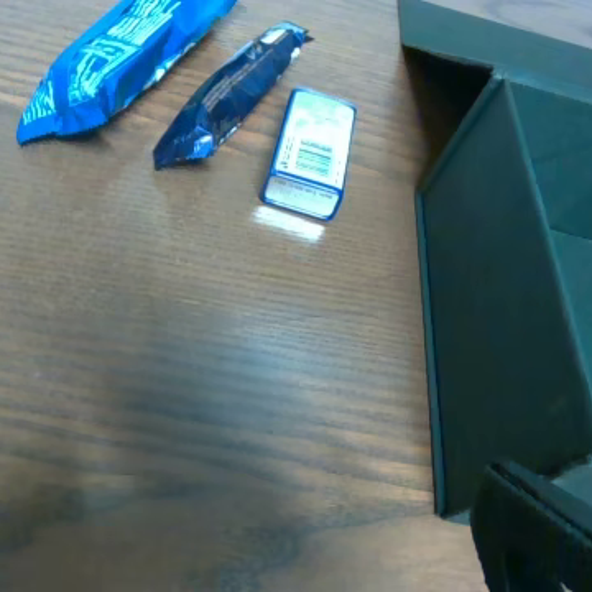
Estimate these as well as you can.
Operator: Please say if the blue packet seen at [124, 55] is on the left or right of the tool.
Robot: left
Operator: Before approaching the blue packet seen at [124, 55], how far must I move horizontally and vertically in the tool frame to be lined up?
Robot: 50 mm left, 64 mm up
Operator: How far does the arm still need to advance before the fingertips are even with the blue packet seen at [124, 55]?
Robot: approximately 221 mm
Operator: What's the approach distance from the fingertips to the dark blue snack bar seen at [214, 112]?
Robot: approximately 215 mm
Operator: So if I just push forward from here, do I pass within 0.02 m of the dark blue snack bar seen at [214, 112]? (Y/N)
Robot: N
